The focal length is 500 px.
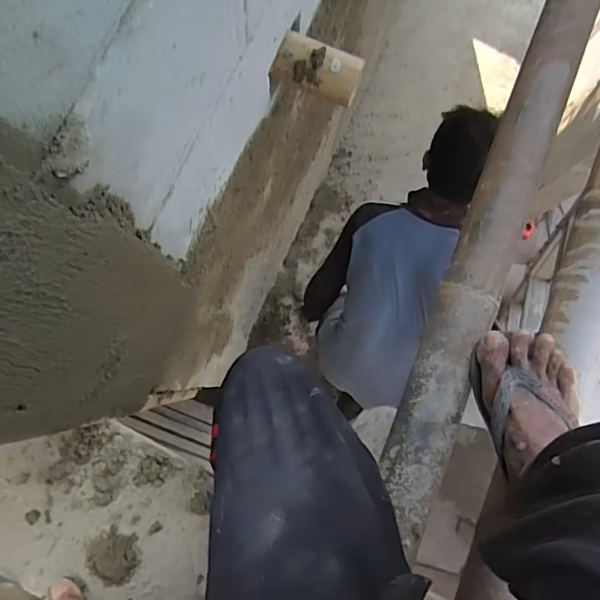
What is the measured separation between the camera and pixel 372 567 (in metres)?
0.34

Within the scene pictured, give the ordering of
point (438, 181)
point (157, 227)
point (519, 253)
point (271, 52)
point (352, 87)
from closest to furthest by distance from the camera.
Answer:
1. point (157, 227)
2. point (271, 52)
3. point (352, 87)
4. point (438, 181)
5. point (519, 253)

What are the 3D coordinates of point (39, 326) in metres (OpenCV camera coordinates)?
(-0.157, 0.016, 0.305)

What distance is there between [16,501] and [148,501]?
0.14 metres

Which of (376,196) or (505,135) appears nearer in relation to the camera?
(505,135)

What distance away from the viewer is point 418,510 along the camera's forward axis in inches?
21.37

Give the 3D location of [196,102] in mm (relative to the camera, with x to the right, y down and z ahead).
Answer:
(-93, -177, 452)

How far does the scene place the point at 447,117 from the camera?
3.561ft

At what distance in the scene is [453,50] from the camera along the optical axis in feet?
7.85

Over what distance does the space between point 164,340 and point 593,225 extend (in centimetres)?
54.6

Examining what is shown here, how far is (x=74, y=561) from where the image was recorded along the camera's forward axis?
508 millimetres

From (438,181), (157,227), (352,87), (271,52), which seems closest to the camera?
(157,227)

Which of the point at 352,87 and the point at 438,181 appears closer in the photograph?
the point at 352,87

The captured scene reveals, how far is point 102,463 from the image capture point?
1.708 feet

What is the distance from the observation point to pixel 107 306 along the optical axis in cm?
40.9

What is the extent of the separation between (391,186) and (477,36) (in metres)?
0.80

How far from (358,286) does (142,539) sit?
35.05 inches

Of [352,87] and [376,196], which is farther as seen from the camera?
[376,196]

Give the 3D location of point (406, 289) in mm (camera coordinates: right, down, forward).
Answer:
(258, -24, 1218)

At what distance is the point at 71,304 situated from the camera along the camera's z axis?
33.6 cm

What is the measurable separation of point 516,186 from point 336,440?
0.38m

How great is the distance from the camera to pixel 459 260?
0.61 m

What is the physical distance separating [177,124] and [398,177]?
2101 mm
